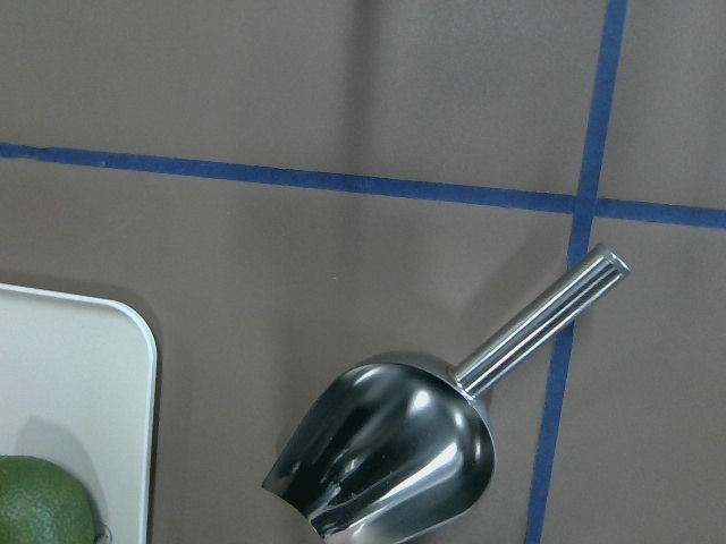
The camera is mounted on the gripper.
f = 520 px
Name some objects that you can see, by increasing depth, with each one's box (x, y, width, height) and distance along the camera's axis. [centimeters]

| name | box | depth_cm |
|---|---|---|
| metal scoop | [262, 245, 368, 299] | 27.5 |
| green round object | [0, 456, 95, 88] | 30.5 |
| white tray | [0, 283, 157, 261] | 33.3 |

